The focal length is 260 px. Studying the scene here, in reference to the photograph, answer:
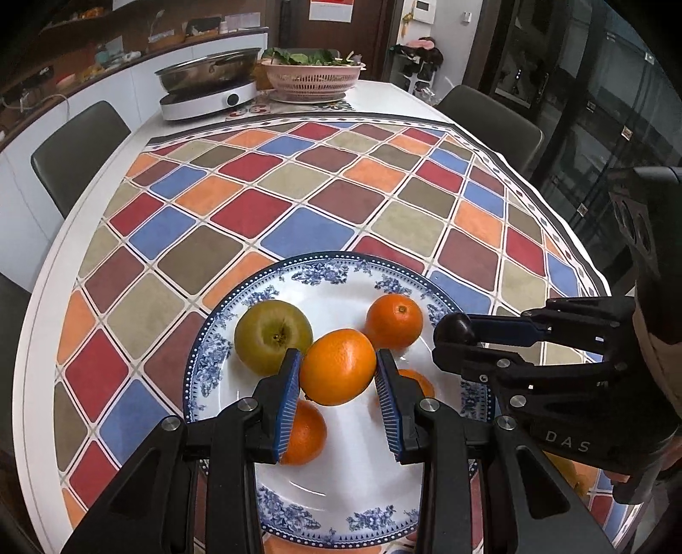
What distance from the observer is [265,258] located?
224 millimetres

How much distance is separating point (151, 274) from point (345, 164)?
274 millimetres

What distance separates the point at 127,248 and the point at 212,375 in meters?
0.193

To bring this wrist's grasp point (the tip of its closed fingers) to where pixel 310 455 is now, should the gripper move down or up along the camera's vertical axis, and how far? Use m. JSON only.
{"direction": "down", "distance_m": 0.055}

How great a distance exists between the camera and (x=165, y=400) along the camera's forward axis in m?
0.146

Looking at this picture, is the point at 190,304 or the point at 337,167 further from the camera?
the point at 337,167

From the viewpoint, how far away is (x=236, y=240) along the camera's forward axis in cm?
23.4

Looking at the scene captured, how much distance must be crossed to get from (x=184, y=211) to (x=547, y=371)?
13.41 inches

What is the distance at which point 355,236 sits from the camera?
249mm

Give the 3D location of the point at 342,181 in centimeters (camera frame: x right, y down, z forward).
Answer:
(0.5, -13.2, 30.2)

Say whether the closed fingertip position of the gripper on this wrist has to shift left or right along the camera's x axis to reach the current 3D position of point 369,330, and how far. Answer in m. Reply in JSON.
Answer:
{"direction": "right", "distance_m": 0.021}

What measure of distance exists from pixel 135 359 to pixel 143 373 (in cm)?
1.5

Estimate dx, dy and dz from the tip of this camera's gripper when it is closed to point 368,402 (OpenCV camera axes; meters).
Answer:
(0.020, 0.040, 0.030)

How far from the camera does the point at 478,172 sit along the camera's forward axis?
0.377 meters

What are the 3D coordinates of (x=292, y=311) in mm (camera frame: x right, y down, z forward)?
(-27, 13, 151)

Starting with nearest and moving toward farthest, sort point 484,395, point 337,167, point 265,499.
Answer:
point 265,499
point 484,395
point 337,167

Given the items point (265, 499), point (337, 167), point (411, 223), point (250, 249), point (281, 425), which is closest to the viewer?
point (281, 425)

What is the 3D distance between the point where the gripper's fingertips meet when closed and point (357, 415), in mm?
54

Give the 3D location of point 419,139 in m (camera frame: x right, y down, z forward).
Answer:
(0.156, -0.288, 0.425)

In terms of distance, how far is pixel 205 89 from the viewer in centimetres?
38.9

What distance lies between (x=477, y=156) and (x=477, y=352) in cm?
47.2

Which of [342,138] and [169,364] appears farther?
[342,138]

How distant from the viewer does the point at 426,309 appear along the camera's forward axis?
198 millimetres

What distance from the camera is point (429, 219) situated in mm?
277

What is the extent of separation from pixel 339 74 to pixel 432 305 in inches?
20.47

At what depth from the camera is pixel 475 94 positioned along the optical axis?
52.7 centimetres
